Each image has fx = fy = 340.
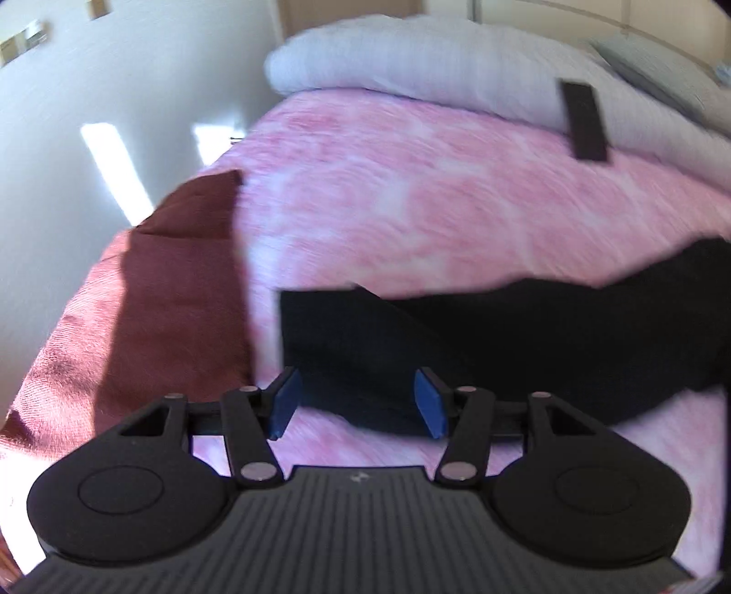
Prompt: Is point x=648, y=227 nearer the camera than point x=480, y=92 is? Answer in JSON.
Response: {"answer": true}

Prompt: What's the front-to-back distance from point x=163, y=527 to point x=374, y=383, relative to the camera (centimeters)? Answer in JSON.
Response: {"answer_cm": 18}

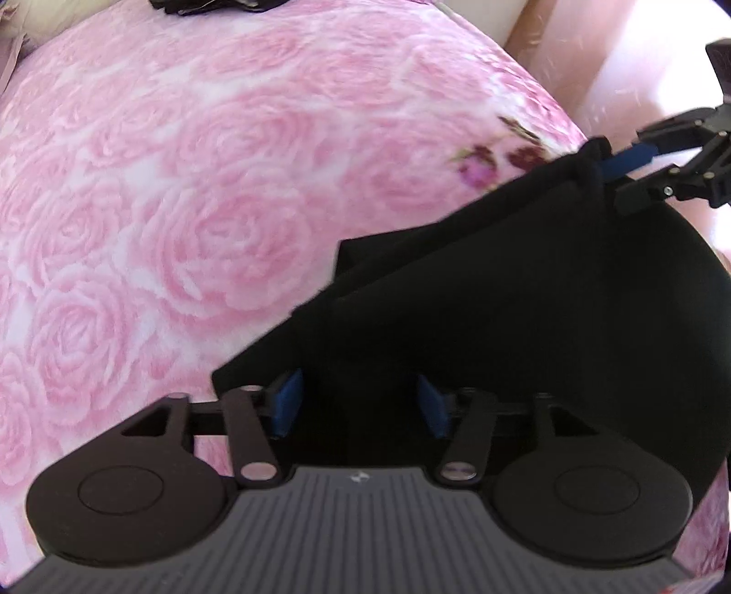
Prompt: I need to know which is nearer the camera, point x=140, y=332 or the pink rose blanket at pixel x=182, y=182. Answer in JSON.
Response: {"answer": "point x=140, y=332"}

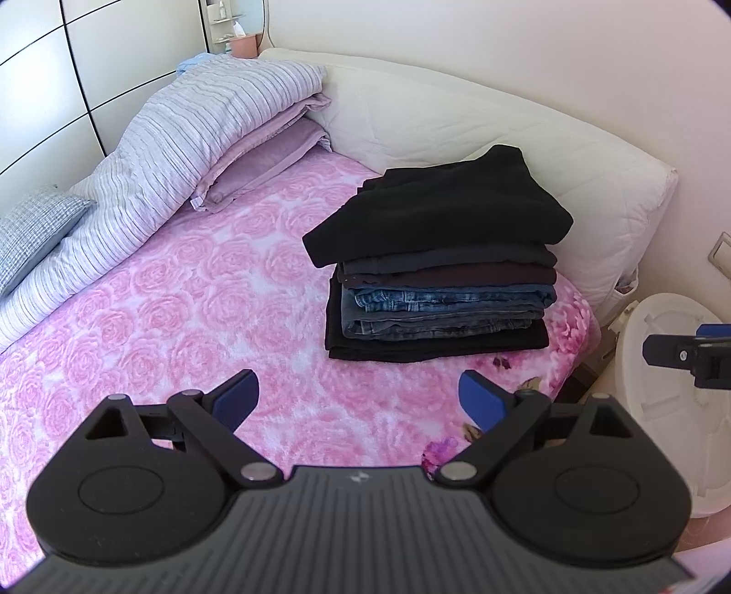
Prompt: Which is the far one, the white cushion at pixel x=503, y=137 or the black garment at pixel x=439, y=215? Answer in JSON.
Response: {"answer": "white cushion"}

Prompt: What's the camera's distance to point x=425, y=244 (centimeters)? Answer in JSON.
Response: {"answer_cm": 43}

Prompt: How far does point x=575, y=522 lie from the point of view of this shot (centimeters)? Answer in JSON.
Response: {"answer_cm": 4}

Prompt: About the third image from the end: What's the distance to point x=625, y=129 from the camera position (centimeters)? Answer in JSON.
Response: {"answer_cm": 41}

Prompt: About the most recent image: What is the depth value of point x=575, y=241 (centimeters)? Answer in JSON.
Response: {"answer_cm": 56}

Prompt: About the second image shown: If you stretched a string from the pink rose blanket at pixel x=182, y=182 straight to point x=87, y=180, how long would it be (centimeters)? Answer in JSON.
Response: {"answer_cm": 11}

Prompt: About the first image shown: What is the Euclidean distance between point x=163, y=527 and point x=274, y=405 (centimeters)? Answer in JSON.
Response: {"answer_cm": 6}

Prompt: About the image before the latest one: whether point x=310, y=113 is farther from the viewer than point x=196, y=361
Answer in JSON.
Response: {"answer": true}

